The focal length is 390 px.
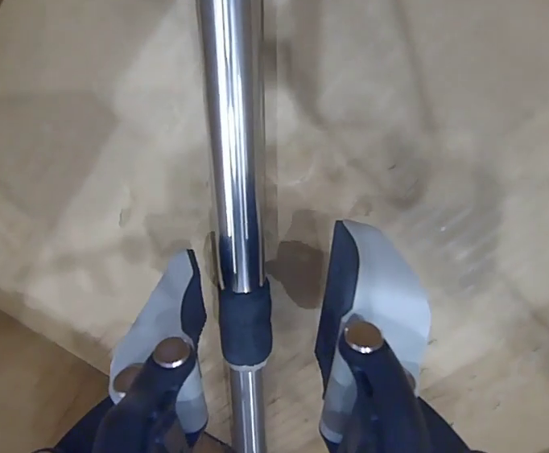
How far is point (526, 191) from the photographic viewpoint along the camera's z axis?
12.1cm

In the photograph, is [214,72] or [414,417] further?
[214,72]

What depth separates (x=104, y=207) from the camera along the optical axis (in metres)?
0.138

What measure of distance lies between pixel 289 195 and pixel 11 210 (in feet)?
0.335

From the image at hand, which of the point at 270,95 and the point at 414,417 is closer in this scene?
the point at 414,417

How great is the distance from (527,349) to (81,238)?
0.180 m

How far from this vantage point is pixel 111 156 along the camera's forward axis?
0.129 m

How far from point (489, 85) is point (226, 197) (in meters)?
0.081

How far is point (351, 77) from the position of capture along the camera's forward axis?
0.110m

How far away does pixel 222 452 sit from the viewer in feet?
0.653

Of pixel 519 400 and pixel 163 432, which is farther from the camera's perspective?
pixel 519 400

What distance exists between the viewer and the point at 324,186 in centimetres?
12.7

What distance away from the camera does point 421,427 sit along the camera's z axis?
0.221ft

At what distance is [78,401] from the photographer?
0.169 m

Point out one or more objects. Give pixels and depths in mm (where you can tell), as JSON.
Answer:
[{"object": "box floor", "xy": [500, 171], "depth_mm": 119}, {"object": "black band", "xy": [245, 322]}, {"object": "shiny metal rod", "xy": [230, 52], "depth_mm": 97}]

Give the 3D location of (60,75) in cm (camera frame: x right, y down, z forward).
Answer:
(-6.5, -4.5, 11.7)

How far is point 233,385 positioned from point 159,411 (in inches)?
3.29

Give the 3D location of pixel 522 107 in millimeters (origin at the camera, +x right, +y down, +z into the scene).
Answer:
(71, -34, 108)
